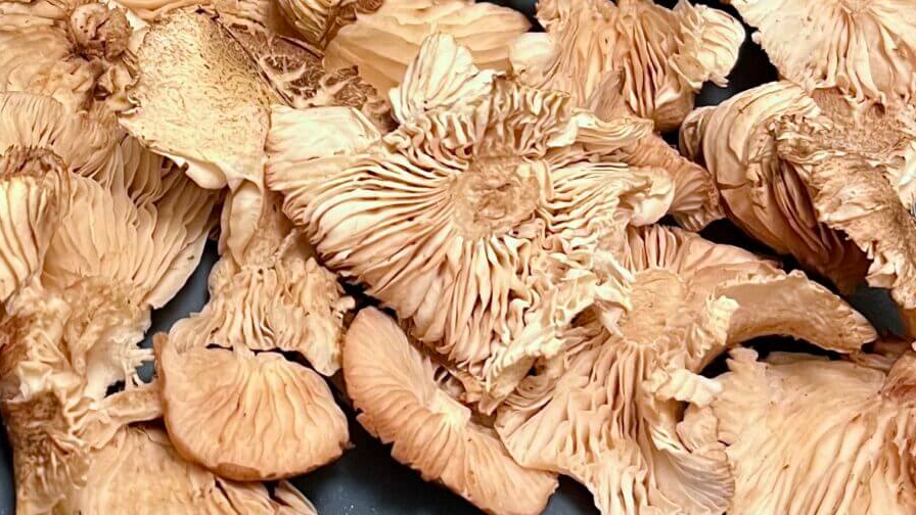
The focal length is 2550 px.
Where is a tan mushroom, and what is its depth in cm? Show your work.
Location: (468, 211)
Edges: (272, 142), (621, 265)
Size in pixels = √((621 − 272)² + (265 − 142)²) = 370 px
Real size ≈ 7.1 cm
Distance from the camera = focal length × real size ÷ size in pixels = 2550 × 7.1 ÷ 370 = 48.9 cm
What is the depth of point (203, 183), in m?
0.50
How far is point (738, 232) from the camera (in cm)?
53.4
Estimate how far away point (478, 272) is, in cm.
48.6
